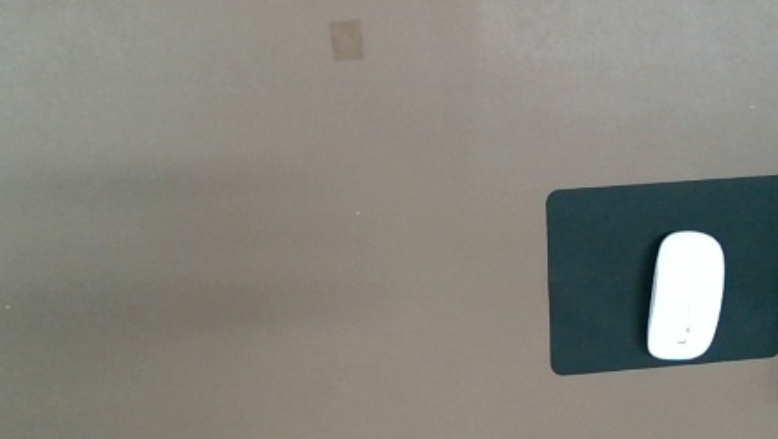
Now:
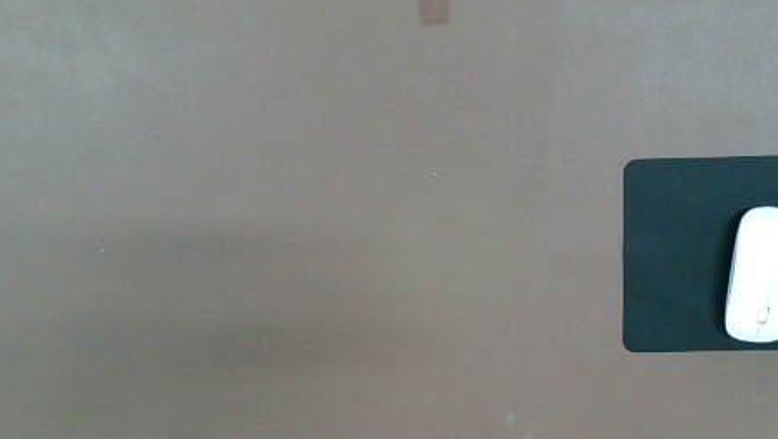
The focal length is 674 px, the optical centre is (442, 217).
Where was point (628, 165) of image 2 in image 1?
[550, 195]
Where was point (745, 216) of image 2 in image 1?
[665, 240]
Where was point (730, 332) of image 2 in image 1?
[652, 352]
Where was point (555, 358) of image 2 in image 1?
[485, 385]
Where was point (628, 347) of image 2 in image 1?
[555, 371]
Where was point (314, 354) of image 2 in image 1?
[244, 397]
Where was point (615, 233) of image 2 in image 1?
[540, 262]
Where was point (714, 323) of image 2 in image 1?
[638, 344]
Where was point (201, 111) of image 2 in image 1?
[108, 158]
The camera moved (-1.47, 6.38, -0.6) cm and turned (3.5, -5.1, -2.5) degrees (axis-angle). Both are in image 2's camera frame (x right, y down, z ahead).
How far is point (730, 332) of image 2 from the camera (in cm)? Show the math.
Same point in image 1: (652, 352)
Lens distortion: small
Corrected for the turn = (652, 352) rotated by (-3.5, 5.1, 2.5) degrees = (716, 411)
Parallax in y = 411 - 332 = 79 px
Pixels from centre = 411 - 217 = 194 px
Depth = (focal length · move down - pixels from centre · move ahead) / parallax = (674 · 6.38 - 194 · (-0.6)) / 79 = (4300.12 - (-116.4)) / 79 = 4416.52 / 79 = 55.9 cm
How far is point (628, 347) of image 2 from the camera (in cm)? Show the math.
Same point in image 1: (555, 371)
Lens distortion: small
Corrected for the turn = (555, 371) rotated by (-3.5, 5.1, 2.5) degrees = (612, 425)
Parallax in y = 425 - 347 = 78 px
Pixels from centre = 425 - 217 = 208 px
Depth = (focal length · move down - pixels from centre · move ahead) / parallax = (674 · 6.38 - 208 · (-0.6)) / 78 = (4300.12 - (-124.8)) / 78 = 4424.92 / 78 = 56.7 cm
